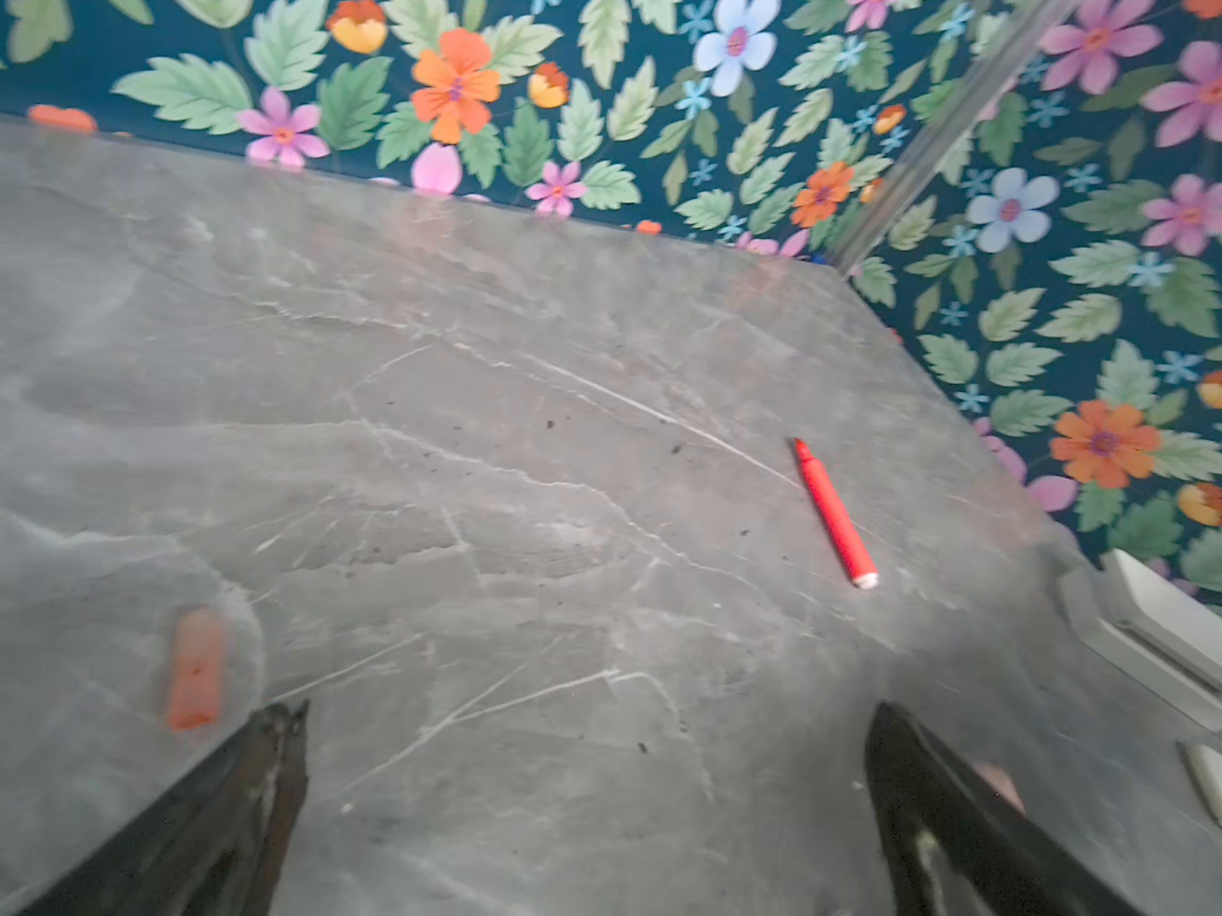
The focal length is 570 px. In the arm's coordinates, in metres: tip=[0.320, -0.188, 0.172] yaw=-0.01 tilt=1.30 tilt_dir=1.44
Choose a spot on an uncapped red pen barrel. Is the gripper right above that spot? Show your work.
Uncapped red pen barrel: pixel (832, 514)
Where the gripper would land: (393, 910)
Gap right in the picture: about 0.268 m
Gap up in the picture: about 0.224 m
Picture right, in the arm's axes = (cos(yaw), sin(yaw)) = (cos(-0.01), sin(-0.01)) = (1.000, -0.010)
Picture up, in the arm's axes = (-sin(yaw), cos(yaw)) = (0.010, 1.000)
Move = gap right * picture right + gap up * picture up = 0.268 * (1.000, -0.010) + 0.224 * (0.010, 1.000) = (0.270, 0.221) m
Target = tip + move = (0.320, -0.188) + (0.270, 0.221) = (0.590, 0.033) m
Distance to move = sqrt(0.270^2 + 0.221^2) = 0.349 m
Lined up (within 0.02 m)? 0.349 >= 0.02, so no
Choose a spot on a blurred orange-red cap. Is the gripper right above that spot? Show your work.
Blurred orange-red cap: pixel (195, 667)
Where the gripper would land: (393, 910)
Gap right in the picture: about -0.089 m
Gap up in the picture: about 0.061 m
Picture right, in the arm's axes = (cos(yaw), sin(yaw)) = (cos(-0.01), sin(-0.01)) = (1.000, -0.010)
Picture up, in the arm's axes = (-sin(yaw), cos(yaw)) = (0.010, 1.000)
Move = gap right * picture right + gap up * picture up = -0.089 * (1.000, -0.010) + 0.061 * (0.010, 1.000) = (-0.088, 0.062) m
Target = tip + move = (0.320, -0.188) + (-0.088, 0.062) = (0.232, -0.126) m
Distance to move = sqrt((-0.088)^2 + 0.062^2) = 0.108 m
Lined up (within 0.02 m)? 0.108 >= 0.02, so no
